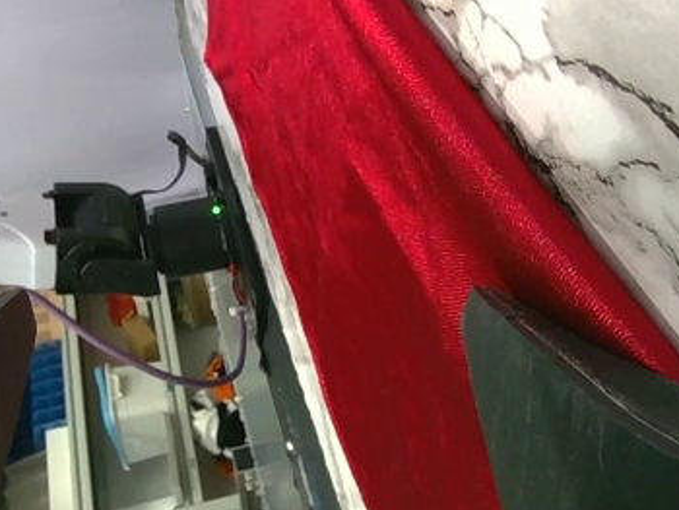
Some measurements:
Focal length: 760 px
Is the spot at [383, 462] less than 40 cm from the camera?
yes

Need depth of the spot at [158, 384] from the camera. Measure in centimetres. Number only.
245.4

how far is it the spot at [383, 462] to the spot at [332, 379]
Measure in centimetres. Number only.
6.1

